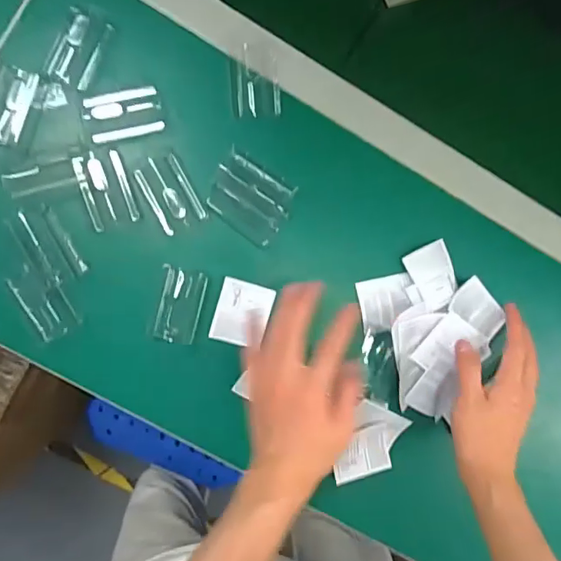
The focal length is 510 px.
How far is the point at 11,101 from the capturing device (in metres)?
0.459

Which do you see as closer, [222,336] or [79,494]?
[222,336]

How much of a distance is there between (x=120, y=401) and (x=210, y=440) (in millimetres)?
113

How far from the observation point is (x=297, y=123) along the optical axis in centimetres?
50.1

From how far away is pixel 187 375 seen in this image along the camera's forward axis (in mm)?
553

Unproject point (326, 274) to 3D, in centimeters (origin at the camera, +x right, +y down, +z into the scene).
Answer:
(5.1, -0.6, 56.1)

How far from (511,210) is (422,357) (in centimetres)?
18.9

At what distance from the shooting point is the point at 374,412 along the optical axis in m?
0.506

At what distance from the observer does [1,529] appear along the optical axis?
117.0cm

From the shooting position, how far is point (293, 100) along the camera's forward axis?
0.495 metres

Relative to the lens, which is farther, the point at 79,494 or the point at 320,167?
the point at 79,494

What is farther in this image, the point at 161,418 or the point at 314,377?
the point at 161,418

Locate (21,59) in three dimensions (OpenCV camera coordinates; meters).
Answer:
(-0.236, -0.201, 0.462)

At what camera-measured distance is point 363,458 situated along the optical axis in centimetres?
50.7

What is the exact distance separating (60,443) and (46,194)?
927 mm

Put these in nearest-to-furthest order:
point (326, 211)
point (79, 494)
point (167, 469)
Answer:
point (326, 211) < point (167, 469) < point (79, 494)

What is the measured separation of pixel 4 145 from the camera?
456 millimetres

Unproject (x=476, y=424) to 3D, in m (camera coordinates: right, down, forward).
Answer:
(0.167, 0.123, 0.431)

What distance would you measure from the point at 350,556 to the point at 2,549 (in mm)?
965

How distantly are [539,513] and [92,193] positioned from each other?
58.3cm

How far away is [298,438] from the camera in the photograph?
39.1cm

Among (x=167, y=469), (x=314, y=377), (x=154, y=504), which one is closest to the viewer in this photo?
(x=314, y=377)

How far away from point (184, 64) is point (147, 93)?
0.045m
